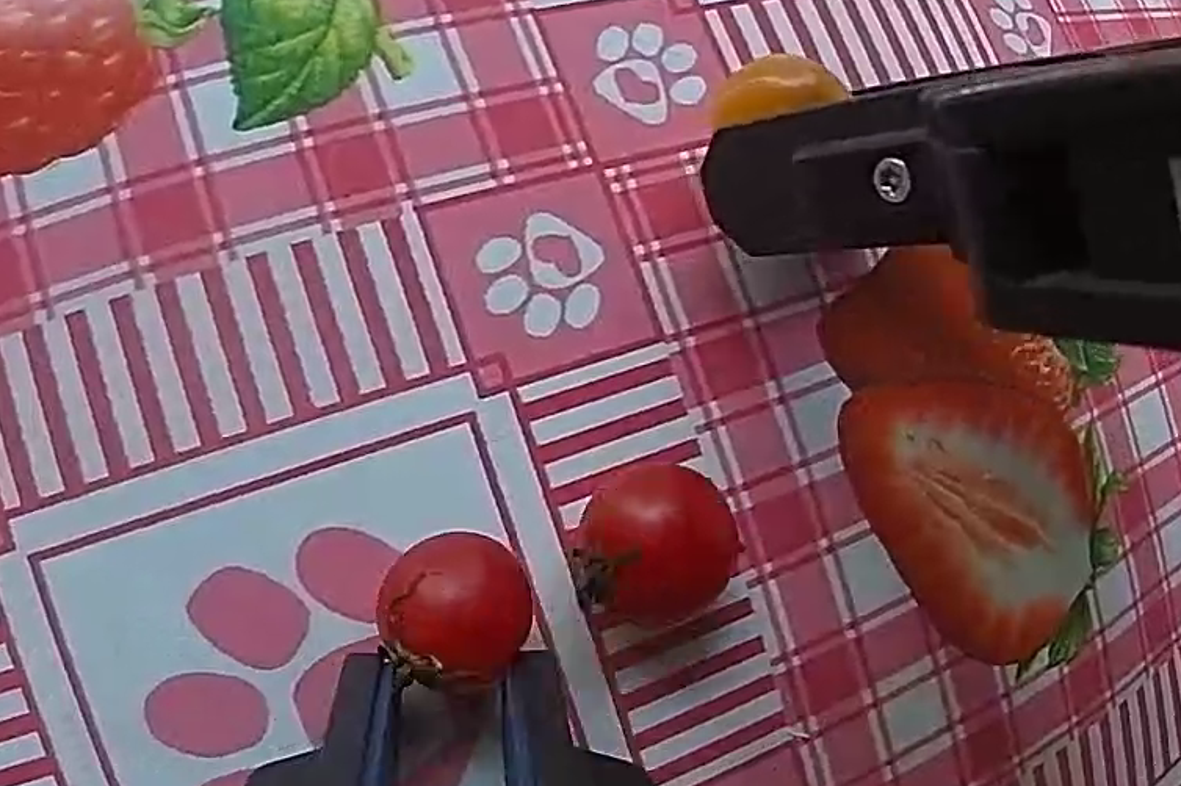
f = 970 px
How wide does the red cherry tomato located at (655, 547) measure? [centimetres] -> Probably around 2.2 centimeters.
